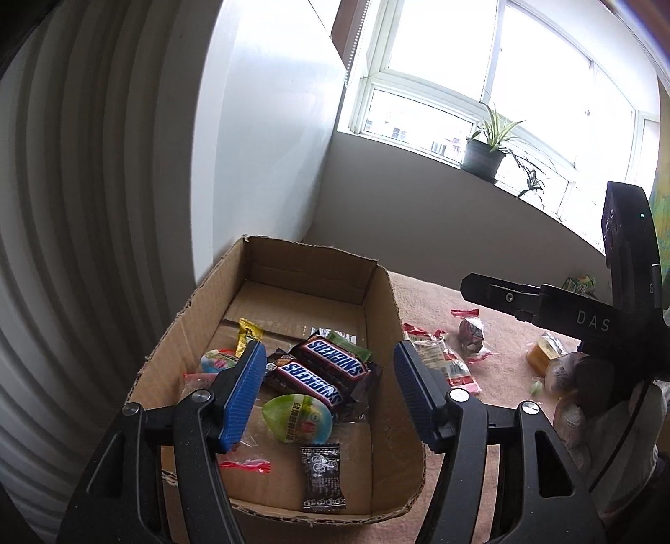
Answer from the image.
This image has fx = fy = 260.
Estimate how far the black sachet near (323, 477) lies from the green egg-shaped packet near (297, 422) in the physical scene. (Unit: mm) A rough figure will do. Return JSON.
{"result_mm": 43}

Estimate the camera's range to the black sachet near (323, 477). (Unit: mm) A rough figure will do. Return JSON.
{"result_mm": 132}

Out of the cardboard box near (379, 300) and the green egg-shaped packet near (297, 422), which is closer in? Return JSON.
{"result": "green egg-shaped packet"}

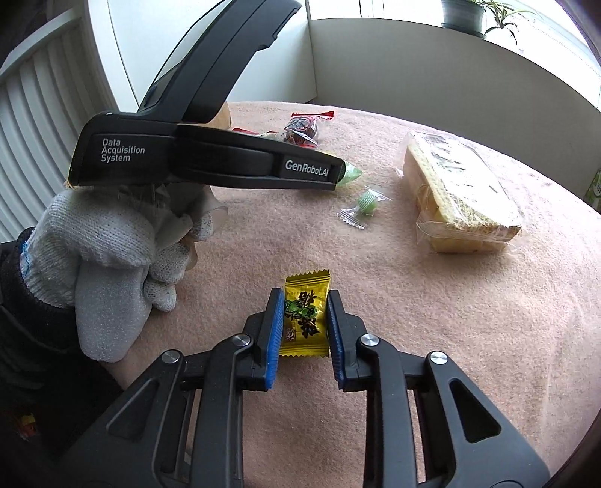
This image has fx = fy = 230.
Estimate how far the yellow wrapped candy near (305, 319) lies from the point at (298, 352) in the physical scene. (Unit: mm) A rough figure will do. Return JSON.
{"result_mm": 17}

Estimate the camera's range to the yellow wrapped candy near (305, 319). (Unit: mm) A rough figure will do. Return JSON.
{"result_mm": 108}

Out of the point at (471, 194) and the point at (318, 94), which is closer in? Return JSON.
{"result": "point at (471, 194)"}

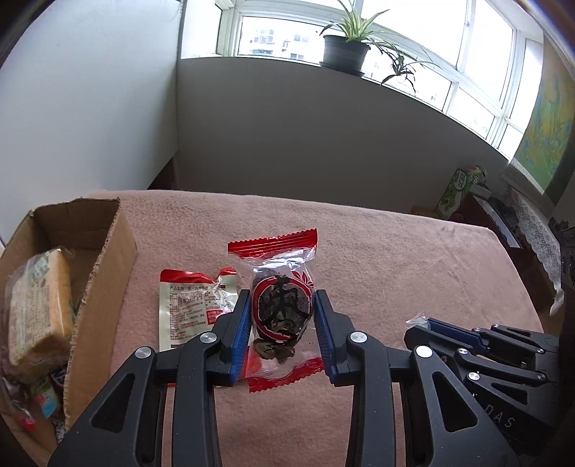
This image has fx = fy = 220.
Estimate how far the crinkly red-ended date packet near (279, 309) lies from the point at (162, 71) in the physical scene. (Unit: mm) A rough figure will do. Return JSON.
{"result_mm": 638}

Estimate the camera's range to the point at (211, 204). (Unit: mm) A rough figure will do. Return JSON.
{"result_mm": 267}

Out of the crinkly red-ended date packet near (279, 309) and the point at (276, 68), which is closer in? Return JSON.
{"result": "crinkly red-ended date packet near (279, 309)"}

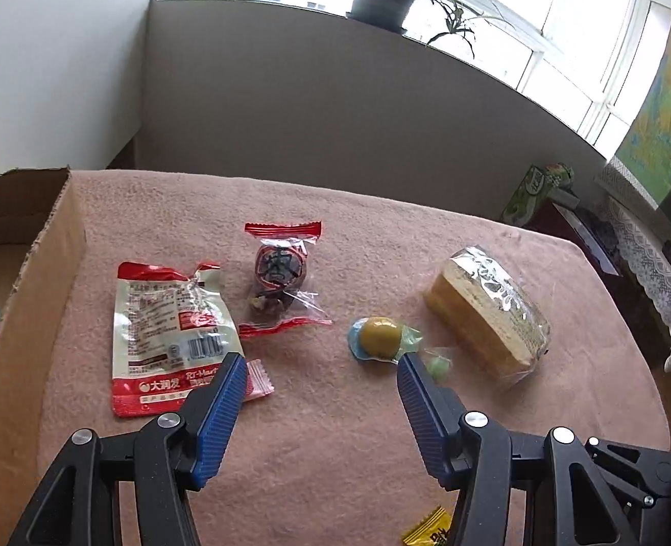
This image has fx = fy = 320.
Estimate how far the red-and-white pouch near (165, 335) lies from the red-ended wrapped sweet near (279, 277) in the physical scene. (Unit: mm) A rough figure will do. Return JSON.
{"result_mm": 76}

Estimate the camera's range to the pink cloth near (328, 448). (Unit: mm) A rough figure will do. Return JSON.
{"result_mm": 146}

Out of the red-and-white pouch near (165, 335) and the wrapped cake slice near (491, 312), which is closer in? Return JSON.
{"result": "red-and-white pouch"}

